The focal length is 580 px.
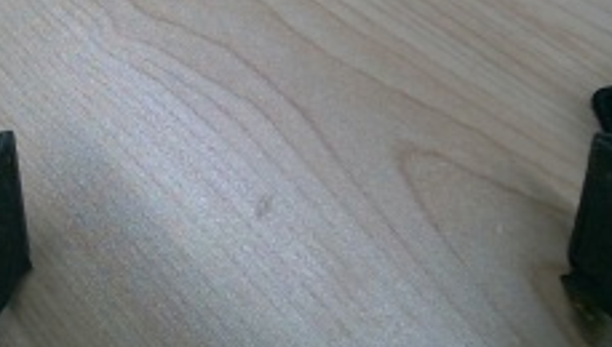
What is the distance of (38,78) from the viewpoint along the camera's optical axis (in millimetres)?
106

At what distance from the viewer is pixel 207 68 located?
0.361ft

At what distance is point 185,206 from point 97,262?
0.017 metres

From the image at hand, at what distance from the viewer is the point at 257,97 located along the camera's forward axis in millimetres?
109

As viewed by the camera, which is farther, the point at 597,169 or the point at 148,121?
the point at 148,121

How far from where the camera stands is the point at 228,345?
9.2 cm

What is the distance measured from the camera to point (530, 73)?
11.6 cm

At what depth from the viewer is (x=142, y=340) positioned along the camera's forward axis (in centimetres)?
9.1

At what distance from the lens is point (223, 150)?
0.104m

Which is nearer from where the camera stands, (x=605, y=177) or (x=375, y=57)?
(x=605, y=177)

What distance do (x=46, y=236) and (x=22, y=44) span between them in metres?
0.040

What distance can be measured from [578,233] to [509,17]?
0.050 m

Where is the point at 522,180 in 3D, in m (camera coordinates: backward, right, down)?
(-0.107, 0.038, 0.001)

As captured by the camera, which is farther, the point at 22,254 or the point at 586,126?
the point at 586,126

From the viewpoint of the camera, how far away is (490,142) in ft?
0.359

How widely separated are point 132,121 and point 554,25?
0.284 feet

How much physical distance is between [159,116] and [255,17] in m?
0.029

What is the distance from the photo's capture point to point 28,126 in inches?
4.02

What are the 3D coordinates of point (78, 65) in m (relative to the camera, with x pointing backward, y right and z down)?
(-0.108, -0.044, -0.021)

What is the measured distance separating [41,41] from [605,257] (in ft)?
0.338

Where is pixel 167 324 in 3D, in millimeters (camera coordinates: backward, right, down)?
(-92, -22, 24)
